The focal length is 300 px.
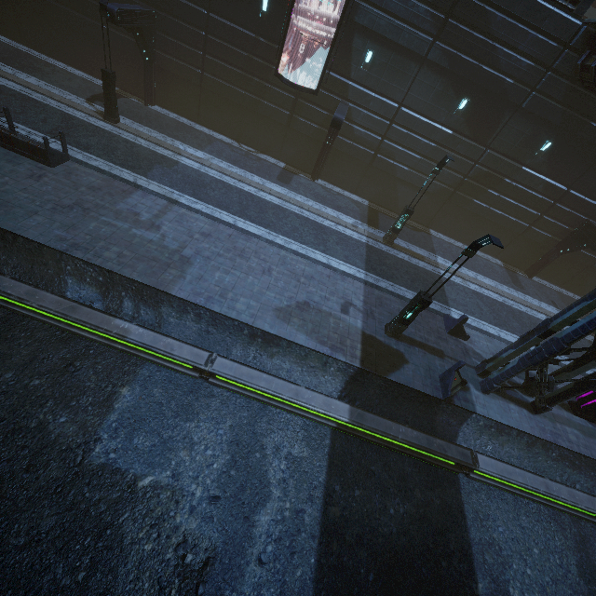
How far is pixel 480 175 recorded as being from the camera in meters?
19.2

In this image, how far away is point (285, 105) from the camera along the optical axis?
61.5 ft

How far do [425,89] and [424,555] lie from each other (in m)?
21.5

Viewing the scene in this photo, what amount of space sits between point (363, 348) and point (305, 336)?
247 cm

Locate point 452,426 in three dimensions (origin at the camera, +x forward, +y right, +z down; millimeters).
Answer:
(11789, 6097, 5102)

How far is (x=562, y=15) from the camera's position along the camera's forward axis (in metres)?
14.1

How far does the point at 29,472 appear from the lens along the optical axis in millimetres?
7098

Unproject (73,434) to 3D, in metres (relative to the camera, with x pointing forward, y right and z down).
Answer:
(7.86, -5.93, 3.60)

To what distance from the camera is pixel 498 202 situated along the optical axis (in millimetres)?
20125

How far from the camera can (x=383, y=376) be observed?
11.4 meters

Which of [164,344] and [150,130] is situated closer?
[164,344]

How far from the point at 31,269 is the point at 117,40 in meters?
16.9

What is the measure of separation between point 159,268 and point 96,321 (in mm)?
2808

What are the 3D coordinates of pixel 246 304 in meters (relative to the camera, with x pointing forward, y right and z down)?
(11.40, -1.98, 0.23)

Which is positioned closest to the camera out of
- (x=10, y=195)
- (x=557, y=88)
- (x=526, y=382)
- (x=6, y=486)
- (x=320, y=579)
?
(x=6, y=486)

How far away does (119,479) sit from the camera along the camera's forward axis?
7582mm

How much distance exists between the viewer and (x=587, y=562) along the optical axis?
34.1 feet

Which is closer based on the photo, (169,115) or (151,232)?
(151,232)

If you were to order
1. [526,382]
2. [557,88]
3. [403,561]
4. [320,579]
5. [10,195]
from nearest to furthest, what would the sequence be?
[320,579] < [403,561] < [10,195] < [526,382] < [557,88]

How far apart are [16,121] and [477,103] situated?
78.1 ft

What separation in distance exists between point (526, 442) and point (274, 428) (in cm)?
1047

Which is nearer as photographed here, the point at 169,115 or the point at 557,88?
the point at 557,88

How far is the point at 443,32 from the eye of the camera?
1523cm
